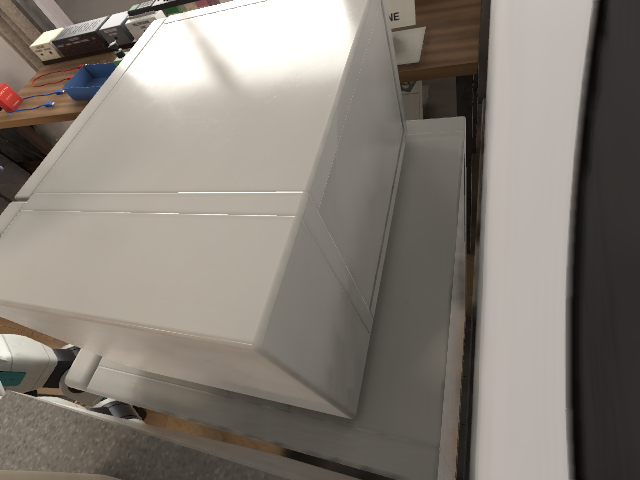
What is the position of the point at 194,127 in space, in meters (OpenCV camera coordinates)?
(-0.125, -0.112, 0.379)

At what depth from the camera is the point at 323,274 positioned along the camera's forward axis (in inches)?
12.57

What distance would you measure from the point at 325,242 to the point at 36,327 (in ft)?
1.083

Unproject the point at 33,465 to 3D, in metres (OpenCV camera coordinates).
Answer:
(-0.352, 0.277, 0.469)

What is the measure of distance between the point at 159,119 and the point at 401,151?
35.8 cm

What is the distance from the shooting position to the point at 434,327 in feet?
1.544

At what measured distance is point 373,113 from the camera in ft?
1.473

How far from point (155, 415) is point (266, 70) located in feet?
4.849

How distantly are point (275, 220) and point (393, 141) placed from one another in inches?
13.25

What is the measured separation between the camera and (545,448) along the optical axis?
2.0 centimetres

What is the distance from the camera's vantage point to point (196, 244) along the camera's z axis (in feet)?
0.949

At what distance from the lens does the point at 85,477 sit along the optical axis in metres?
0.374

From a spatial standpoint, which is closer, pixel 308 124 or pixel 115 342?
pixel 308 124

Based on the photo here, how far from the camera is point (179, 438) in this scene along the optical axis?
0.555 meters

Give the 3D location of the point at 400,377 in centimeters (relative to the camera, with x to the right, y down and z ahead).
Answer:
(9.5, 16.2, 45.1)

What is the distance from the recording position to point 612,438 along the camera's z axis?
1.552ft

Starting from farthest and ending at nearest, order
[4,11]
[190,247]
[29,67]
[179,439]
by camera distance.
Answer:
[29,67]
[4,11]
[179,439]
[190,247]

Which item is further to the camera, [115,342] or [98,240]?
[115,342]

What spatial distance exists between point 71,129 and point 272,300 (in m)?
0.393

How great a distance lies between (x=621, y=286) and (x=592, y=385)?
0.186 metres

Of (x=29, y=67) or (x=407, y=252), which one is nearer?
(x=407, y=252)

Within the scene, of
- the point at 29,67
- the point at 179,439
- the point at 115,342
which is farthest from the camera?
the point at 29,67

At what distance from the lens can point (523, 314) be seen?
0.031m
